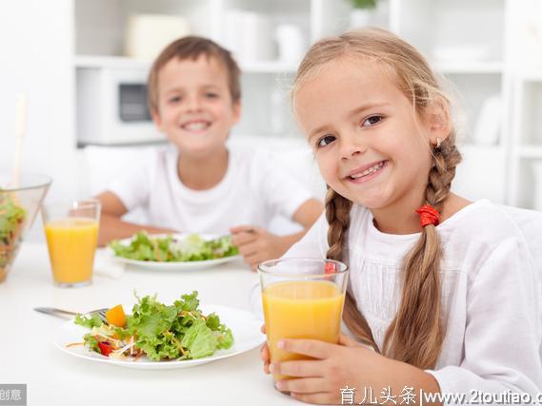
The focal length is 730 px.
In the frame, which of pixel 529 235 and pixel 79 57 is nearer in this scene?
pixel 529 235

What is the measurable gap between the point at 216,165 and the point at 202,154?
83 mm

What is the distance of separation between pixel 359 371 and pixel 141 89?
282cm

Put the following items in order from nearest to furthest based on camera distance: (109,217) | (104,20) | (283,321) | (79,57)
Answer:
(283,321) → (109,217) → (79,57) → (104,20)

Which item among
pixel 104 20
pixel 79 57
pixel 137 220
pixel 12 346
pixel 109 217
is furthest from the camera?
pixel 104 20

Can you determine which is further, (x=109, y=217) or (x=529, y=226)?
(x=109, y=217)

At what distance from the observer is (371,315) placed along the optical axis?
1.15 meters

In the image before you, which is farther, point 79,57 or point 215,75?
point 79,57

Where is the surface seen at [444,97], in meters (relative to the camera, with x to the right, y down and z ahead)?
(0.26, -0.16, 1.12)

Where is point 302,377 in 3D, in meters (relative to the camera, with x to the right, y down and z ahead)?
(0.04, 0.21, 0.86)

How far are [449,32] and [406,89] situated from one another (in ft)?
8.46

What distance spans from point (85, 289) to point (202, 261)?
0.26m

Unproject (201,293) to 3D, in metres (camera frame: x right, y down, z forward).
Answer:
(-0.13, 0.17, 1.36)

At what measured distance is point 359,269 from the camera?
1164 millimetres

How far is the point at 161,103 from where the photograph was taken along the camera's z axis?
2189mm

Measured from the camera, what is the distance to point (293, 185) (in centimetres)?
209

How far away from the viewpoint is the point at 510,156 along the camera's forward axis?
310 cm

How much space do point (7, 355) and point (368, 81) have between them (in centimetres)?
63

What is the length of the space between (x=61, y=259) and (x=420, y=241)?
0.70 m

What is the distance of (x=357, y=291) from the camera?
117 cm

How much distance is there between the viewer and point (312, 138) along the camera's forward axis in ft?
3.57

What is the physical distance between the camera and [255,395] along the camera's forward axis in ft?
2.89

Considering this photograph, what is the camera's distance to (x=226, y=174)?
7.26 feet
